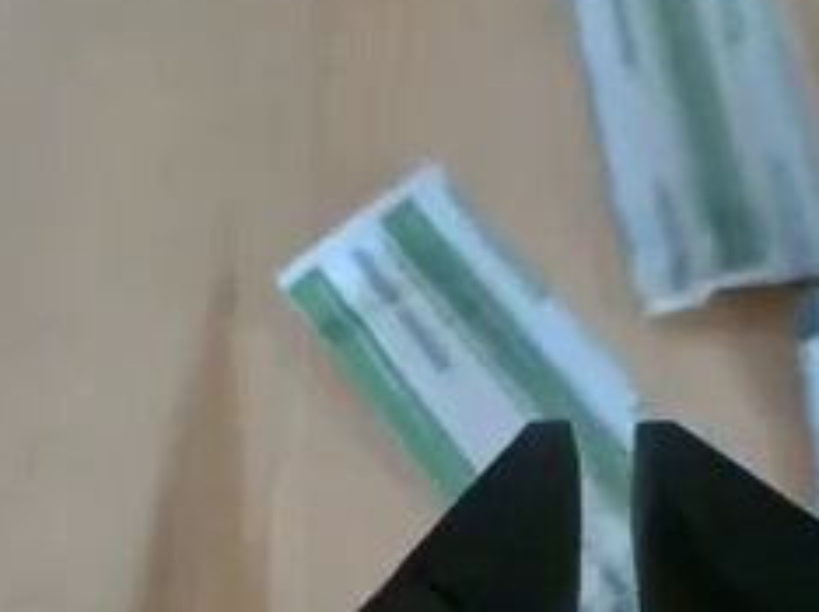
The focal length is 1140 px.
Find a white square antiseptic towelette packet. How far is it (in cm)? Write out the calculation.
Pixel: (733, 197)
Opposite edges: (601, 131), (807, 77)
Apparent size = √((807 − 601)² + (131 − 77)²) = 213 px
Physical size ≈ 3.7 cm
Distance = focal length × physical size ÷ apparent size = 1140 × 3.7 ÷ 213 = 19.8 cm
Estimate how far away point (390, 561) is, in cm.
17.7
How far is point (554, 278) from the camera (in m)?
0.19
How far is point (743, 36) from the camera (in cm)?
20.5
